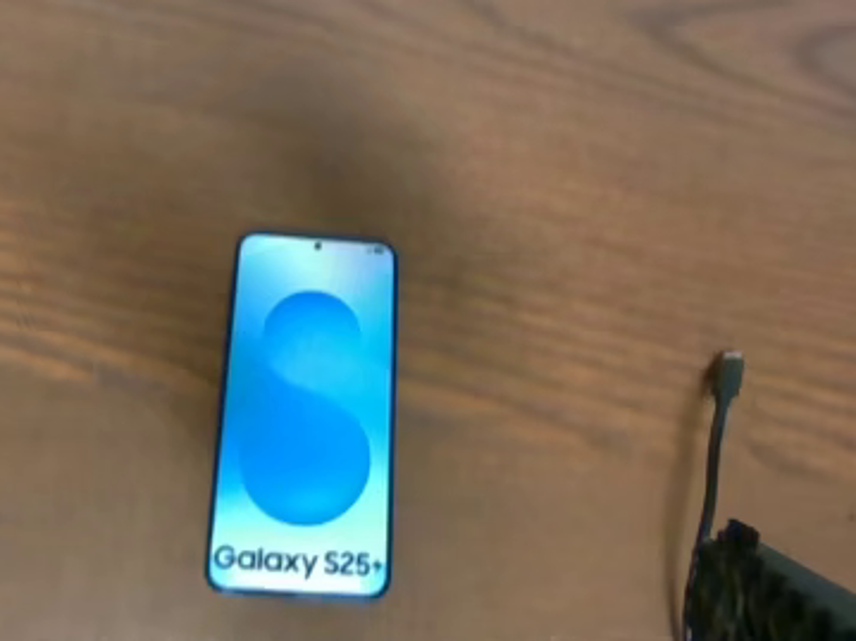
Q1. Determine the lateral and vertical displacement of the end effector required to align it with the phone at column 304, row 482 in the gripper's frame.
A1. left by 0.010 meters, down by 0.135 meters

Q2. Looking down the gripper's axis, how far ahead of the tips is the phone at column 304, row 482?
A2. 0.185 meters

